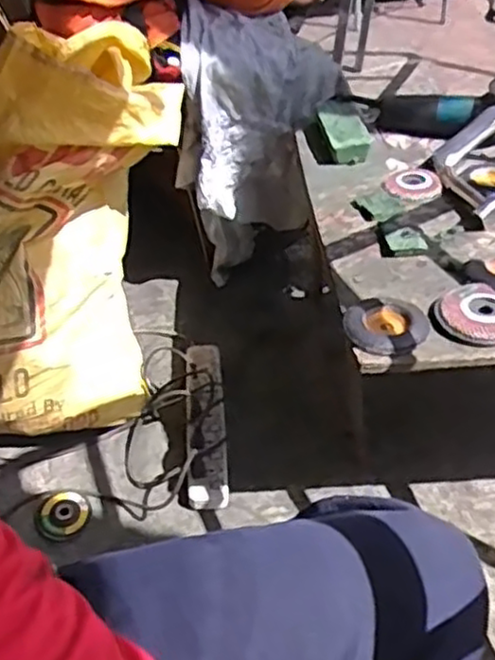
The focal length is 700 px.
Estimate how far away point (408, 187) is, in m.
1.064
